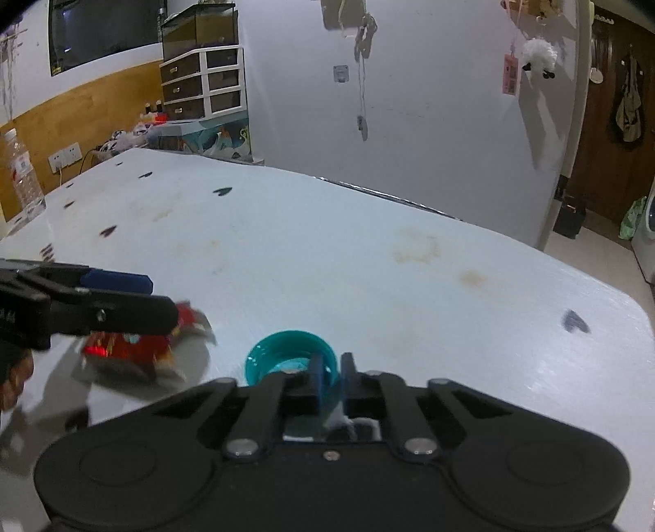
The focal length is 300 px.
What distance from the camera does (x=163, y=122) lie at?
1056 millimetres

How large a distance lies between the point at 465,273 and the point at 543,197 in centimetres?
63.3

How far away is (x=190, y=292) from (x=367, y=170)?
0.837 metres

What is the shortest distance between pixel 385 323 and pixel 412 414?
0.431 ft

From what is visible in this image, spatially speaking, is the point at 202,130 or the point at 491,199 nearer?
the point at 491,199

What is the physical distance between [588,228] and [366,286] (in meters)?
2.618

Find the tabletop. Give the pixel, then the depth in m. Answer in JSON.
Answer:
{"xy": [369, 253], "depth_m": 0.259}

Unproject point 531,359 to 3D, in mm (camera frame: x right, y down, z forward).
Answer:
(131, 50, 167)

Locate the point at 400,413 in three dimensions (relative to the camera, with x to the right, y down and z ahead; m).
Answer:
(0.016, 0.032, 0.070)

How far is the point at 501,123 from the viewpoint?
0.604m

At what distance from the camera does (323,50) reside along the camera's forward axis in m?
0.758

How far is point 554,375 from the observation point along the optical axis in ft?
0.509

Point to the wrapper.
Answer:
(131, 348)

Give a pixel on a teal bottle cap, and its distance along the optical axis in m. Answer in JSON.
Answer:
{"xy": [287, 348], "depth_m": 0.142}

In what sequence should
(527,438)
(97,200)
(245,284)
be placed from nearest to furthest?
1. (527,438)
2. (245,284)
3. (97,200)

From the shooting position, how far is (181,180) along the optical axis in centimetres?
43.6

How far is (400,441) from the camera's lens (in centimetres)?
5.7

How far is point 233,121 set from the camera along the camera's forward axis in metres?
1.067

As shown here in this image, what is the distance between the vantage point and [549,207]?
25.41 inches

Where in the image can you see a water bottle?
(23, 172)

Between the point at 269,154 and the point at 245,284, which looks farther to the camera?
the point at 269,154
